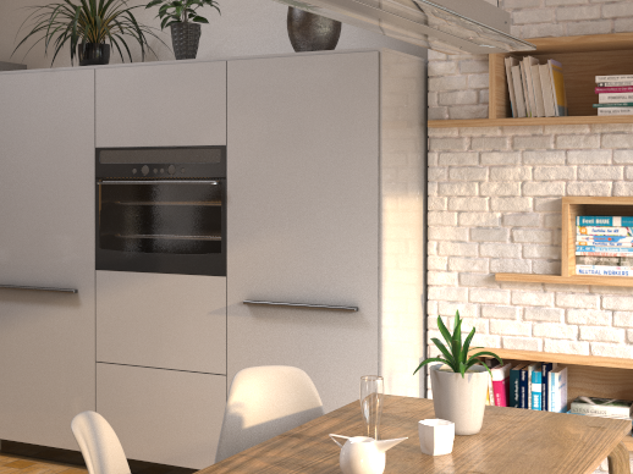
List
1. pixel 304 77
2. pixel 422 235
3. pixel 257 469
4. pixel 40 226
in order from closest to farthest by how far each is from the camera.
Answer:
pixel 257 469 → pixel 304 77 → pixel 422 235 → pixel 40 226

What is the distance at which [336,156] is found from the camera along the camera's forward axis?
183 inches

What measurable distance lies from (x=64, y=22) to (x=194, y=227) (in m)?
1.52

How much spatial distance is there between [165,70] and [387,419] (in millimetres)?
2441

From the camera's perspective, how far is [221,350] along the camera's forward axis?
16.2 feet

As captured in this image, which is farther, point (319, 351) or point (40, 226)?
point (40, 226)

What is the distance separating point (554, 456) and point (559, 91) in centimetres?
245

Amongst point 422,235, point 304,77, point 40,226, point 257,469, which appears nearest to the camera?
point 257,469

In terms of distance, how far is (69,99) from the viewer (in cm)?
526

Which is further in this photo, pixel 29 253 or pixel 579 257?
pixel 29 253

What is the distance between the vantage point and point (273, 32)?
18.5 feet

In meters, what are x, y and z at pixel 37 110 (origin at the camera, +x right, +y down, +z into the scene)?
(-1.41, -0.64, 5.35)

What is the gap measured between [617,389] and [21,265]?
293 centimetres

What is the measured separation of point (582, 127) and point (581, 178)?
22 centimetres

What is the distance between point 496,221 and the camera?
192 inches

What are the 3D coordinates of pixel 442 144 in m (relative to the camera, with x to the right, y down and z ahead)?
(0.57, -0.42, 4.97)

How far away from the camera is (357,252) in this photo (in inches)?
183

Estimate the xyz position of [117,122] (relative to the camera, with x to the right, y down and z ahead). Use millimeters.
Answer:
(-955, -550, 5141)

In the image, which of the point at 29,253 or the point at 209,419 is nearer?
the point at 209,419

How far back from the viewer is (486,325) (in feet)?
16.2

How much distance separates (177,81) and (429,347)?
5.55 feet

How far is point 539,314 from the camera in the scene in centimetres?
483

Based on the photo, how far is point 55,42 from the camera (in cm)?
591
